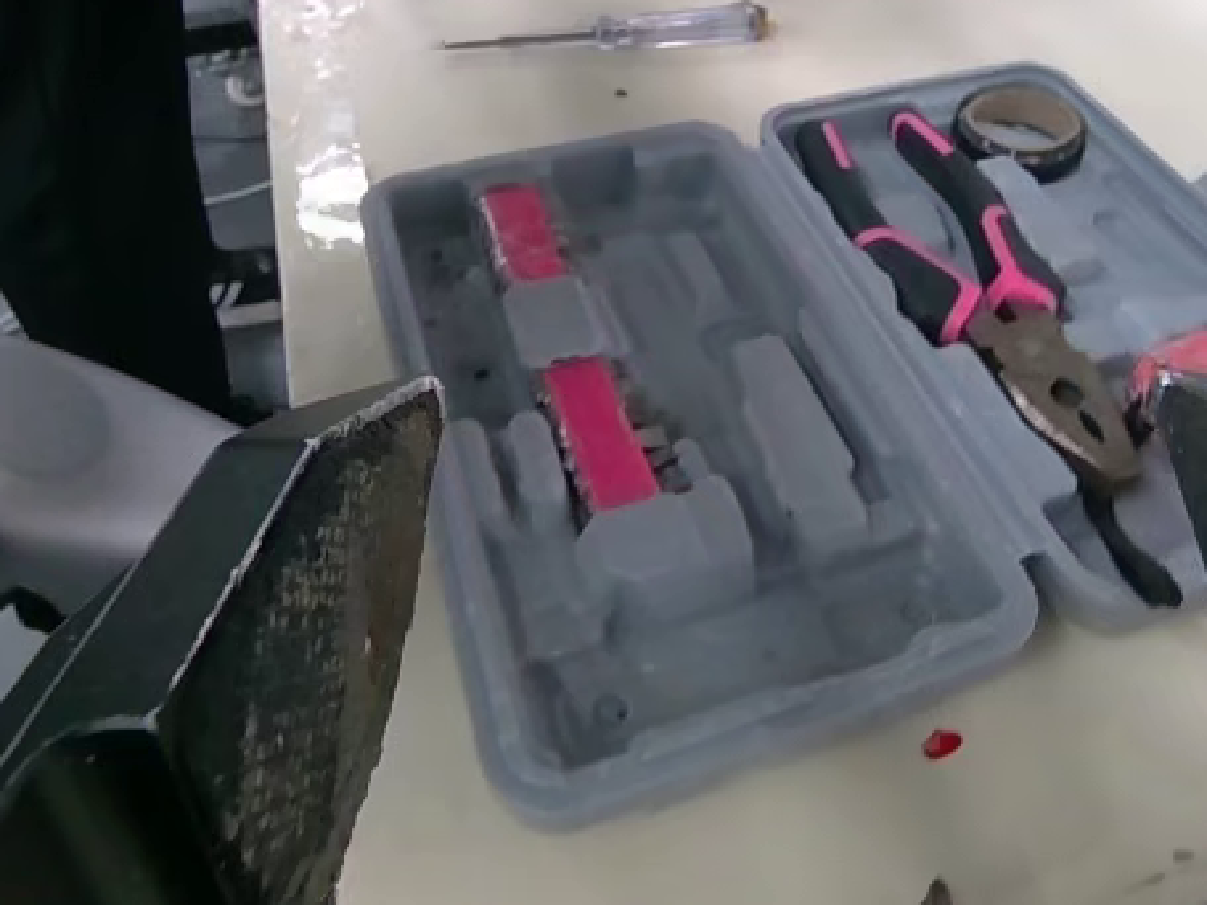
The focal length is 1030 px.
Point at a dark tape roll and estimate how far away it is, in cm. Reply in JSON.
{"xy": [1025, 123], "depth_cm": 34.8}
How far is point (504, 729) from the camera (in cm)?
19.4
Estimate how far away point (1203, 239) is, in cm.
32.3
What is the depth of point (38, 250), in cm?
81.0
